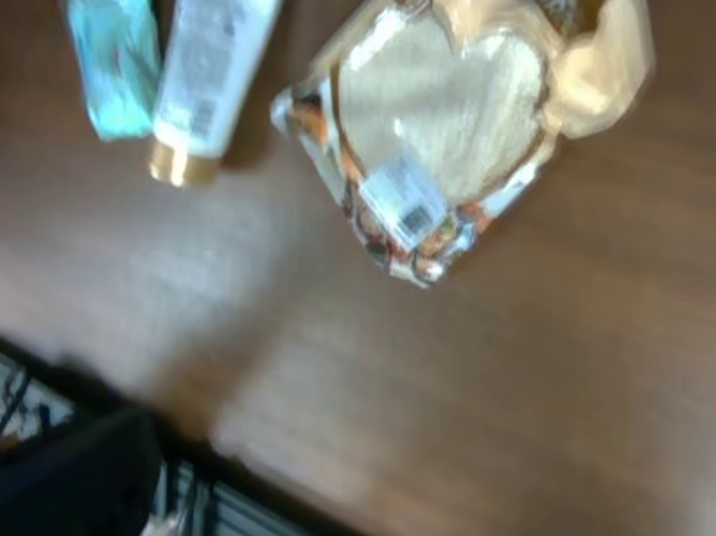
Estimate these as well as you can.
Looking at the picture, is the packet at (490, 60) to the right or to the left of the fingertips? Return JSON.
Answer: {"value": "right"}
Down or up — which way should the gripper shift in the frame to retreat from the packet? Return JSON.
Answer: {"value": "down"}
